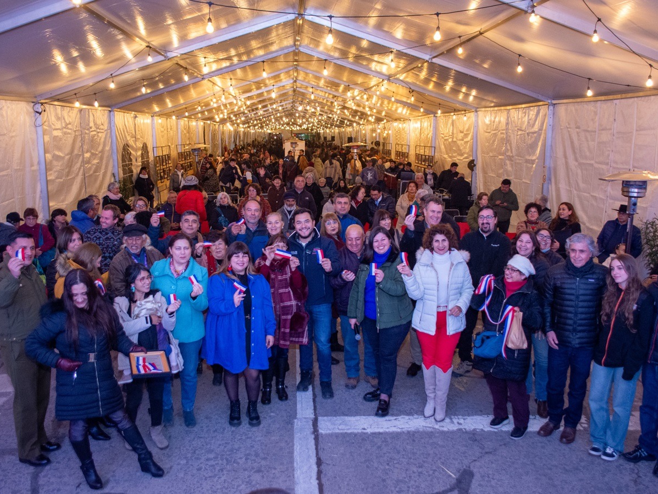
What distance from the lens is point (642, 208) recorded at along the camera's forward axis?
7.63 meters

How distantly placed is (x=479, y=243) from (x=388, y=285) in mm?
1424

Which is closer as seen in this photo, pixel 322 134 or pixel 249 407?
pixel 249 407

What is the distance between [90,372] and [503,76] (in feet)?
30.2

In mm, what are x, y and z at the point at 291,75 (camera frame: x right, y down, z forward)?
(-1318, -6049, 18495)

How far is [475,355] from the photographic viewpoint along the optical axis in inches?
162

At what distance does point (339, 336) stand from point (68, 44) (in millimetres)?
5253

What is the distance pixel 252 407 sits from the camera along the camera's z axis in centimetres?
431

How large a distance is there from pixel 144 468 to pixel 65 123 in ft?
27.9

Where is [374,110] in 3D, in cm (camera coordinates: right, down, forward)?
(215, -643, 2461)

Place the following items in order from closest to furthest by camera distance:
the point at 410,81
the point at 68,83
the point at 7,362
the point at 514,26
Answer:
the point at 7,362
the point at 514,26
the point at 68,83
the point at 410,81

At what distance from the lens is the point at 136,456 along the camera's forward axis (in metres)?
3.91

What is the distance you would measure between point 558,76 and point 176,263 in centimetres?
730

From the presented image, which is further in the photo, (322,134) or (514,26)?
(322,134)

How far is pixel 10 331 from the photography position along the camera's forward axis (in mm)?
3617

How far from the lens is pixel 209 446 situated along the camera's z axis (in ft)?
13.2

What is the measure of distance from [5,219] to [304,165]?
903cm

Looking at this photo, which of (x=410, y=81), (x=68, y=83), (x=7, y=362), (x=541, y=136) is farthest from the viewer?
(x=410, y=81)

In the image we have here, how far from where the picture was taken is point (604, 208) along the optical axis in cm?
874

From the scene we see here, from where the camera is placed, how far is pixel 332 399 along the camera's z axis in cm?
476

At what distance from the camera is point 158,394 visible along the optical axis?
13.0 feet

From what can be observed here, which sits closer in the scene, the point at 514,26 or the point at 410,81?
the point at 514,26

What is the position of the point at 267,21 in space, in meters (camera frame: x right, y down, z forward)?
(-1.11, -4.10, 9.53)
